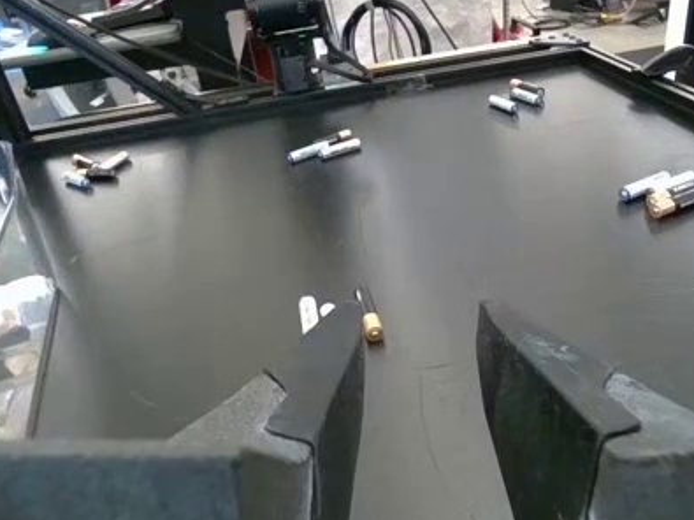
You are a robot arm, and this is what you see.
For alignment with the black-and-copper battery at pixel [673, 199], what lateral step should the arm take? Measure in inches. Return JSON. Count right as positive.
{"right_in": 8.3}

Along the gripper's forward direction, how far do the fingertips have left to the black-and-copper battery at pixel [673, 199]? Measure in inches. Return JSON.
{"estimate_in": 11.3}

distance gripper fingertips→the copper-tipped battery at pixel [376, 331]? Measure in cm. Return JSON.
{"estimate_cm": 21.7}

